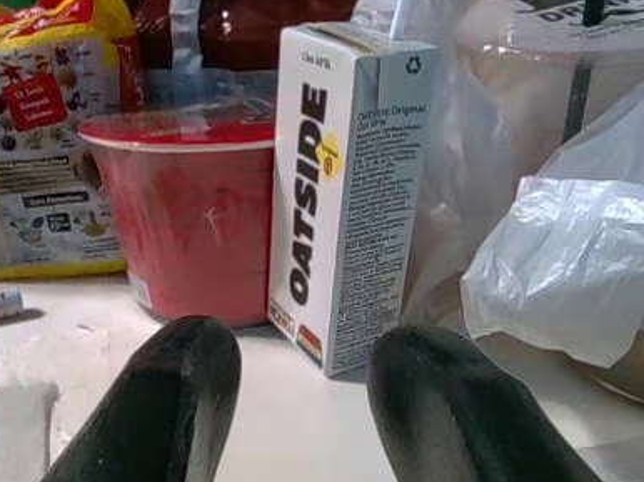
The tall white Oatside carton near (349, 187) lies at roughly twenty-three centimetres from the camera.
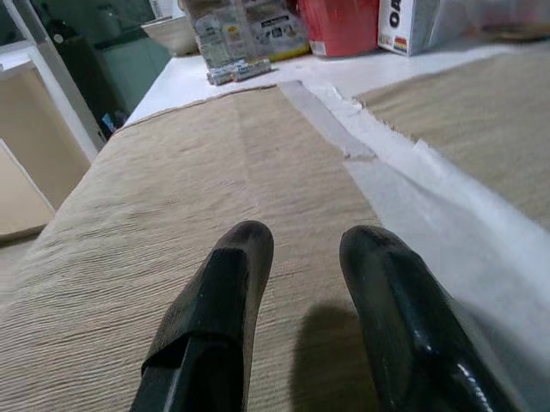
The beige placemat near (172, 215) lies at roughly eighteen centimetres from the camera.
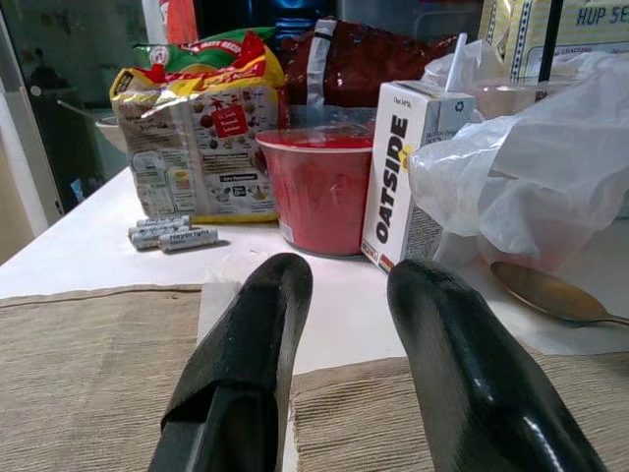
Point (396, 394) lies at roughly eighteen centimetres from the camera.
